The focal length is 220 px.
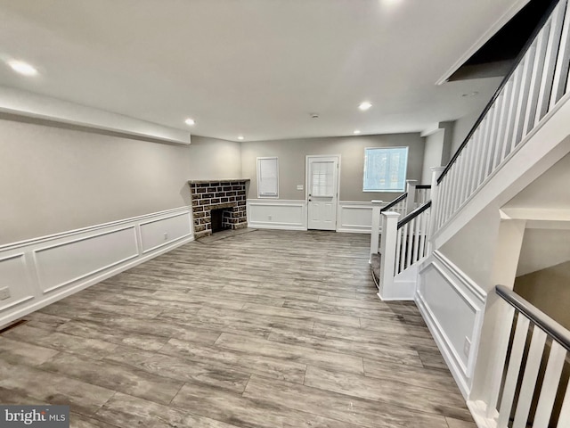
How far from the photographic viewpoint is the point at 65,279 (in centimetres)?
297

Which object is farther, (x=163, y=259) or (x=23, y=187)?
(x=163, y=259)

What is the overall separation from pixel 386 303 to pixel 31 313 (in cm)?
421

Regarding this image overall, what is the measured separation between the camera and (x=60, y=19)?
52.1 inches

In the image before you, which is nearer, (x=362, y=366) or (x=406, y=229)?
(x=362, y=366)

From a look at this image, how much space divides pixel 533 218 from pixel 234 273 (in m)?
3.35

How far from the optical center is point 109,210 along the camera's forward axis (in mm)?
3512

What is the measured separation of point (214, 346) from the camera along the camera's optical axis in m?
2.07

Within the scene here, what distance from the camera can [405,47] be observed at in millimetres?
1651

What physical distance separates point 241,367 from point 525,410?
1767 mm

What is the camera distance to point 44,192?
2729mm

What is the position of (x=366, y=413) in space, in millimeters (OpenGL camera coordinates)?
(537, -1311, -1474)

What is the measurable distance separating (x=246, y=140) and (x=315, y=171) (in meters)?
2.11

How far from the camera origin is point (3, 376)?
5.75 ft

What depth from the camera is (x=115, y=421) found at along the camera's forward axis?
1440 millimetres

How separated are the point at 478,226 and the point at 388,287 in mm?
1489

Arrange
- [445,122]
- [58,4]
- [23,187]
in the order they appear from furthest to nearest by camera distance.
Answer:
[445,122], [23,187], [58,4]

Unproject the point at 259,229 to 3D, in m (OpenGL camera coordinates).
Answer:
(-0.74, -0.45, -6.50)

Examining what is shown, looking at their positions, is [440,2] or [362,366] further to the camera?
[362,366]

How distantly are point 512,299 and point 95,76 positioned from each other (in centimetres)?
360

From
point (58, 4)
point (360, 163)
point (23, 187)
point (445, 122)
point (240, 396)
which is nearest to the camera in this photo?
point (58, 4)

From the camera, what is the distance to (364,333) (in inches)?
87.5

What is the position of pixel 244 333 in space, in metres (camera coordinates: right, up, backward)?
(-0.40, -1.19, -2.23)
